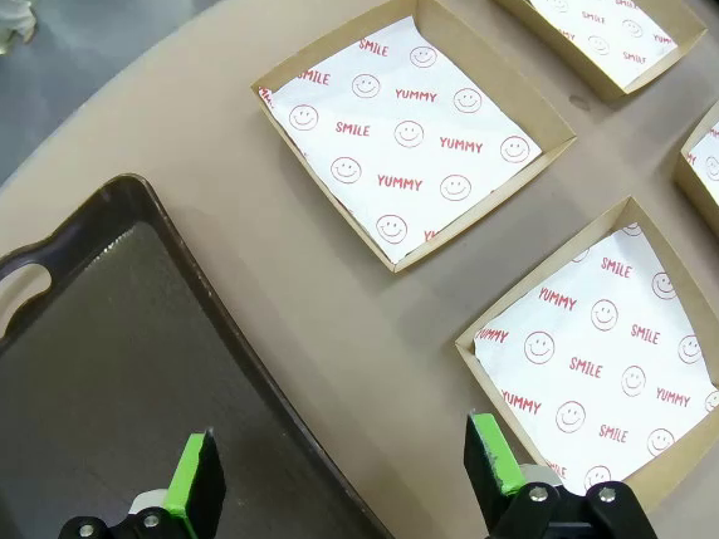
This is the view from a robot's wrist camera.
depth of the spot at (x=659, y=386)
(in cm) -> 23cm
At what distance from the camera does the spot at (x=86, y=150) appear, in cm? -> 29cm
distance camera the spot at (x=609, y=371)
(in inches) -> 9in
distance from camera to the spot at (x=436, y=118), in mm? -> 264mm
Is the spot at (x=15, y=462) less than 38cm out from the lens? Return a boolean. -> True
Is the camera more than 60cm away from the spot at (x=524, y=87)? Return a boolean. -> False
